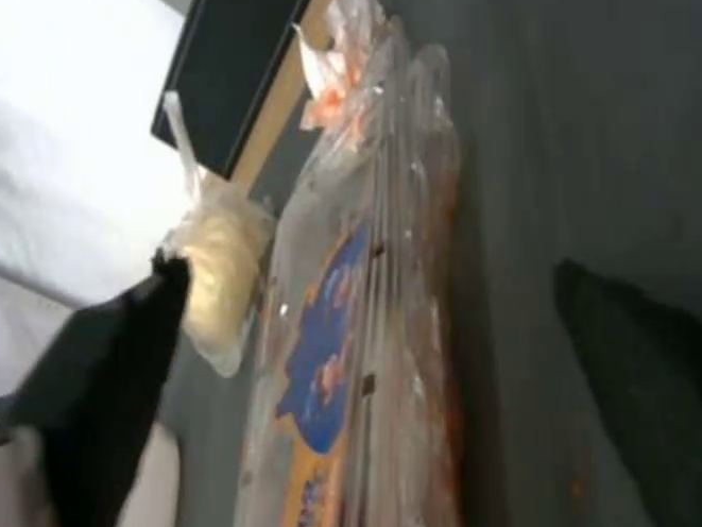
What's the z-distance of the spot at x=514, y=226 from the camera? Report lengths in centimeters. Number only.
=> 16.7
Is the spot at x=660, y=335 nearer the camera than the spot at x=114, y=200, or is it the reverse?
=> spot at x=660, y=335
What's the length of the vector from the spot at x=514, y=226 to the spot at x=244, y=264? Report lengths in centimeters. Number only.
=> 20.6
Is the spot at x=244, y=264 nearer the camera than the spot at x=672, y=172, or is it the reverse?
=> spot at x=672, y=172
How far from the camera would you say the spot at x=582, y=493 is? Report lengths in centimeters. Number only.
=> 12.2
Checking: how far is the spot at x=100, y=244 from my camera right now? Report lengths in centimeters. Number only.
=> 89.2
